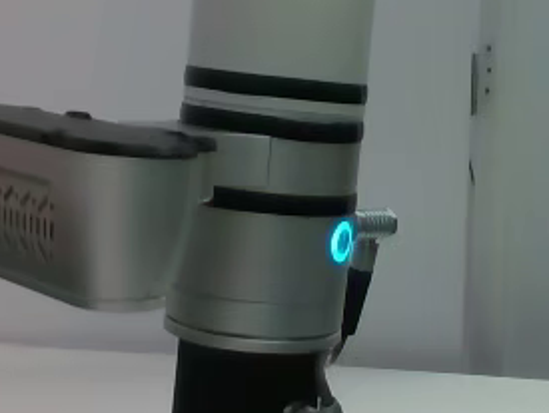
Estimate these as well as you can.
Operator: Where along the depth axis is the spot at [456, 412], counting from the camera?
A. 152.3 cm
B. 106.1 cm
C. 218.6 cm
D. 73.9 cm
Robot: D
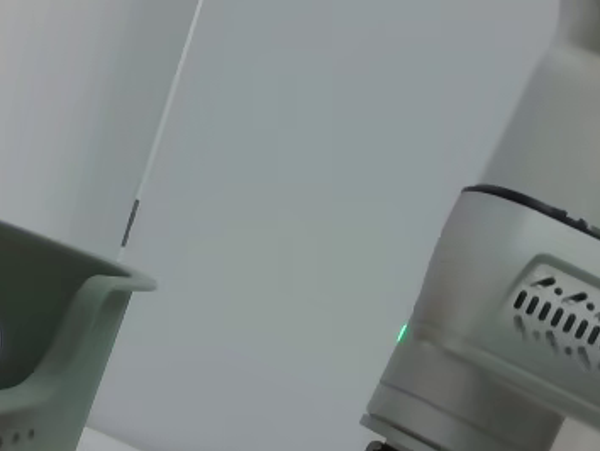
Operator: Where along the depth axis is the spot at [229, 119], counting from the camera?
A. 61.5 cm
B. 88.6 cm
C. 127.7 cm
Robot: B
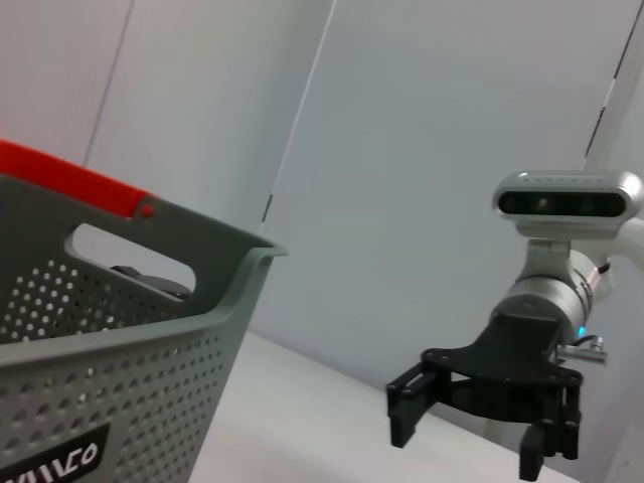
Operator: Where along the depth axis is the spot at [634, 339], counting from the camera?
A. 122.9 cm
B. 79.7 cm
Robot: B
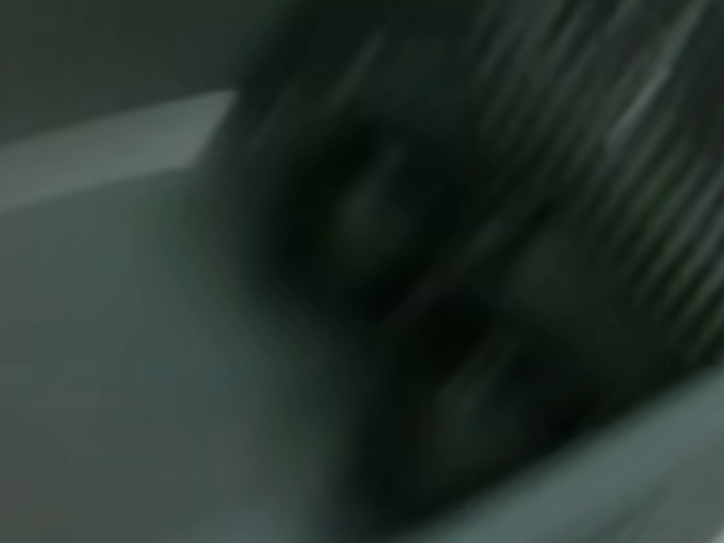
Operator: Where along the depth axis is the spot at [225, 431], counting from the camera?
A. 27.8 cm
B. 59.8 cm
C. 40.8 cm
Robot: C
